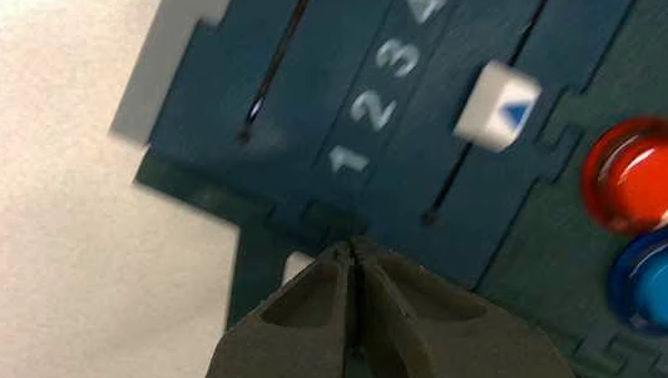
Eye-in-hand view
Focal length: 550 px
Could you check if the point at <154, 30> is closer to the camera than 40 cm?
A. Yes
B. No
A
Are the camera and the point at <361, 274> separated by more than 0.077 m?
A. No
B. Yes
B
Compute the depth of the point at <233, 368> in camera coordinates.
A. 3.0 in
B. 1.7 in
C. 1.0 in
A
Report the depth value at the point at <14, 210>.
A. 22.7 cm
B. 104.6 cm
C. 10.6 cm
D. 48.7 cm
A
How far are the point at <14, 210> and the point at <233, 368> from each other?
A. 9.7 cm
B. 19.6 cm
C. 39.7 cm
B
